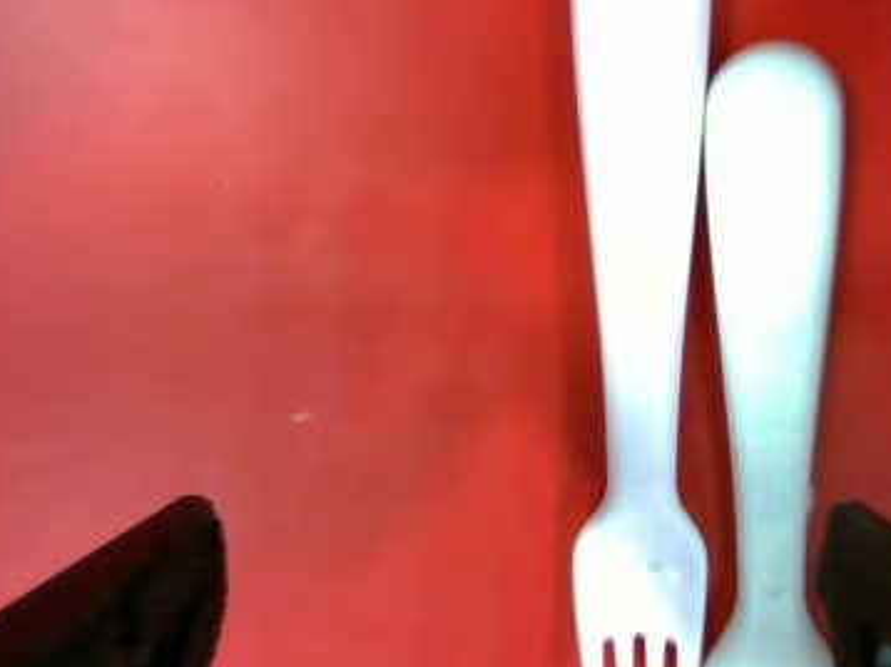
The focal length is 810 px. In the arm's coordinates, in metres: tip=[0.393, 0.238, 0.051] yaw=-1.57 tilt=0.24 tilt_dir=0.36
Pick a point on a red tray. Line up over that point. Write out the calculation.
Red tray: at (160, 252)
Where the gripper would land: (548, 362)
Offset right in the picture ≈ -0.076 m
Offset up in the picture ≈ 0.019 m
Picture right, in the arm's axes = (cos(yaw), sin(yaw)) = (cos(-1.57), sin(-1.57)) = (0.001, -1.000)
Picture up, in the arm's axes = (-sin(yaw), cos(yaw)) = (1.000, 0.001)
Move = offset right * picture right + offset up * picture up = -0.076 * (0.001, -1.000) + 0.019 * (1.000, 0.001) = (0.019, 0.076) m
Goal = tip + move = (0.393, 0.238) + (0.019, 0.076) = (0.412, 0.314) m
Length of the move = sqrt(0.019^2 + 0.076^2) = 0.078 m
Lined up already (within 0.02 m)? 0.078 >= 0.02, so no
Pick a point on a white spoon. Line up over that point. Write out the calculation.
White spoon: at (772, 108)
Where the gripper would land: (548, 362)
Offset right in the picture ≈ 0.036 m
Offset up in the picture ≈ 0.048 m
Picture right, in the arm's axes = (cos(yaw), sin(yaw)) = (cos(-1.57), sin(-1.57)) = (0.001, -1.000)
Picture up, in the arm's axes = (-sin(yaw), cos(yaw)) = (1.000, 0.001)
Move = offset right * picture right + offset up * picture up = 0.036 * (0.001, -1.000) + 0.048 * (1.000, 0.001) = (0.048, -0.036) m
Goal = tip + move = (0.393, 0.238) + (0.048, -0.036) = (0.441, 0.202) m
Length of the move = sqrt(0.048^2 + (-0.036)^2) = 0.060 m
Lined up already (within 0.02 m)? 0.060 >= 0.02, so no
